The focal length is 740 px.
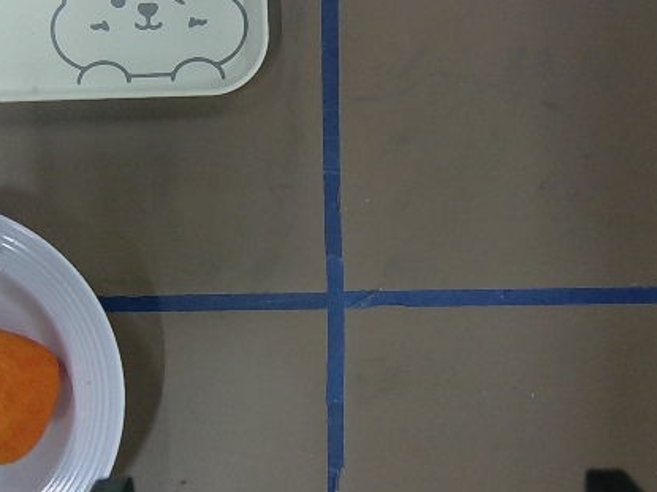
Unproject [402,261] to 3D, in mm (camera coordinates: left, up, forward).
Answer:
(-44, -9, 443)

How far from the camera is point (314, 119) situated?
436 mm

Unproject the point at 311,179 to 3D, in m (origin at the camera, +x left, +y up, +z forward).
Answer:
(0.010, 0.040, 0.439)

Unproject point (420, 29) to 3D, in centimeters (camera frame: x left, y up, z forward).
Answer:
(-5.4, 12.8, 43.5)

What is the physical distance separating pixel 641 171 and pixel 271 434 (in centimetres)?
27.1

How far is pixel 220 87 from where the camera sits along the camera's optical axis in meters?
0.431

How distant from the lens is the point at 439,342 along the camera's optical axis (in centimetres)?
44.7

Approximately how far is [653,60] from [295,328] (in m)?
0.265

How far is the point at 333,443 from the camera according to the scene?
449mm

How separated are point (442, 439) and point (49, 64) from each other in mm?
324

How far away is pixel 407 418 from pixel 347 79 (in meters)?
0.206

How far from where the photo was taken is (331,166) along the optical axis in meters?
0.438

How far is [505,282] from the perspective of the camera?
446 millimetres

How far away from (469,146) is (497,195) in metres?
0.034

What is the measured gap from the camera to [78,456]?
1.383ft

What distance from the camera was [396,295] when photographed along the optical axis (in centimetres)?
44.4

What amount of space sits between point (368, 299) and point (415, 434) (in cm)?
8.6

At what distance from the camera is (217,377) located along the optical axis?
445 millimetres
